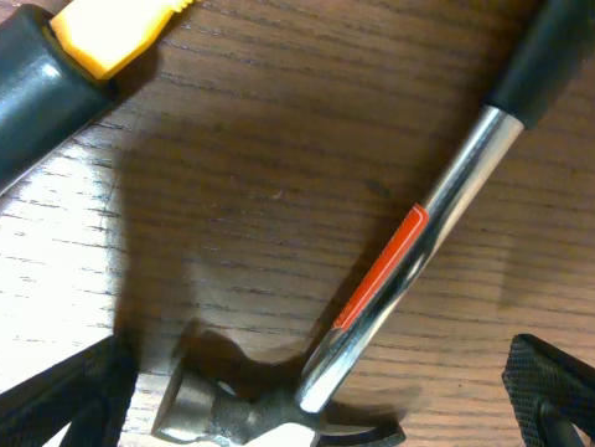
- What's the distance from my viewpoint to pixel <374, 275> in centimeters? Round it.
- 9 cm.
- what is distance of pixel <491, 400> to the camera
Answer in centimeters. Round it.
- 12 cm.
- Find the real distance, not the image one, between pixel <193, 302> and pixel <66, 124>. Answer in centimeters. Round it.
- 5 cm.
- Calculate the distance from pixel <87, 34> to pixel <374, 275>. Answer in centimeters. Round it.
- 7 cm.
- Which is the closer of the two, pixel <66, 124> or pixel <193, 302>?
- Pixel <66, 124>.
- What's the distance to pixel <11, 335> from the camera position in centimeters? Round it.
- 10 cm.
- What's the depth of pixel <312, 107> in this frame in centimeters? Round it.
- 8 cm.
